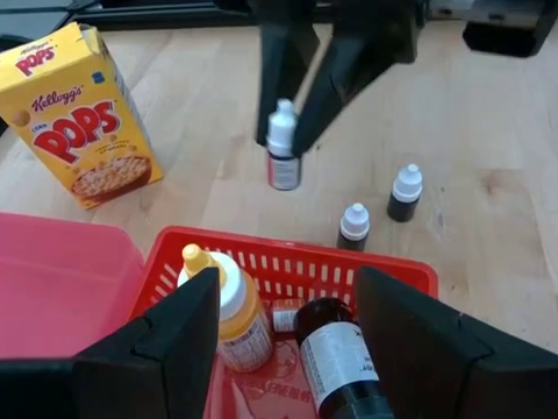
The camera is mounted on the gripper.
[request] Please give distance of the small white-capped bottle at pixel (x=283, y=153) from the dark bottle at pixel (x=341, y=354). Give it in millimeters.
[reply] approx 100 mm
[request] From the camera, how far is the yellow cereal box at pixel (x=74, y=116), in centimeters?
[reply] Somewhere near 24.9 cm.
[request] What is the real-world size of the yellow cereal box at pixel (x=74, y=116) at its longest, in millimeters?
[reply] I make the yellow cereal box at pixel (x=74, y=116) about 127 mm.
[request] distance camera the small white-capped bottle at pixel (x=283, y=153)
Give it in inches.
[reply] Looks like 7.5 in.
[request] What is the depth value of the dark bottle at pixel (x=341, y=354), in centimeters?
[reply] The dark bottle at pixel (x=341, y=354) sits about 17.3 cm away.
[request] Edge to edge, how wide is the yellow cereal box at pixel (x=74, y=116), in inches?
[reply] roughly 3.0 in
